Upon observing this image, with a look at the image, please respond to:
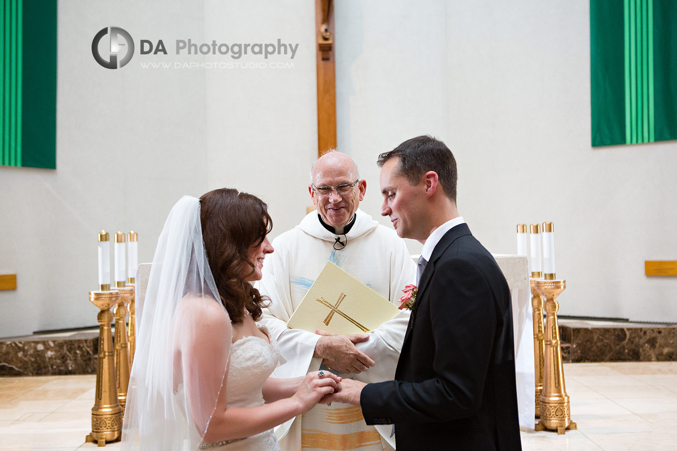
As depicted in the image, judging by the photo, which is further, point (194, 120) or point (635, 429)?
point (194, 120)

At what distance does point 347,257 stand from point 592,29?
19.8 ft

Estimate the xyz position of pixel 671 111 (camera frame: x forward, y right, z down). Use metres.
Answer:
(7.10, 4.09, -1.40)

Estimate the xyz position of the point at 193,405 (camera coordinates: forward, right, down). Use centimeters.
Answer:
(177, -44, 55)

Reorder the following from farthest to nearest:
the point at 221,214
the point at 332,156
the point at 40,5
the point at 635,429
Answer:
1. the point at 40,5
2. the point at 635,429
3. the point at 332,156
4. the point at 221,214

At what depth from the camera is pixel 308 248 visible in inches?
122

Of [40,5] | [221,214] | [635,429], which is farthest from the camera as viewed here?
[40,5]

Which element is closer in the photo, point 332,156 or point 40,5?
point 332,156

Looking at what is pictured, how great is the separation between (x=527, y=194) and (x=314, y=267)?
529 centimetres

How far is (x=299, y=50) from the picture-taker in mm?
7656

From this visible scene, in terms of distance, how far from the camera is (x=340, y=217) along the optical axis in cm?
299

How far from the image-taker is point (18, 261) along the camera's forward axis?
7.05 m

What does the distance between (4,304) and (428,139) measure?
6624mm

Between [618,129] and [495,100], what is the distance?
1572 millimetres

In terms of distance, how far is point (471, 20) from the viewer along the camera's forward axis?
7.82 m

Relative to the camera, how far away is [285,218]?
298 inches

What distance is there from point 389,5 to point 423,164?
630 centimetres

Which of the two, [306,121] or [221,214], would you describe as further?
[306,121]

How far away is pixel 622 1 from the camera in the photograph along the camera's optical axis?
730 centimetres

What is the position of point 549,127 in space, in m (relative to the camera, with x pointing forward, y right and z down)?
(7.61, 2.77, -1.28)

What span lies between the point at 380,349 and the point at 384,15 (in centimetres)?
605

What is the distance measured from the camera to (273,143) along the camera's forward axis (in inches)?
300

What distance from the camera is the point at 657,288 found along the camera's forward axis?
7.13 meters
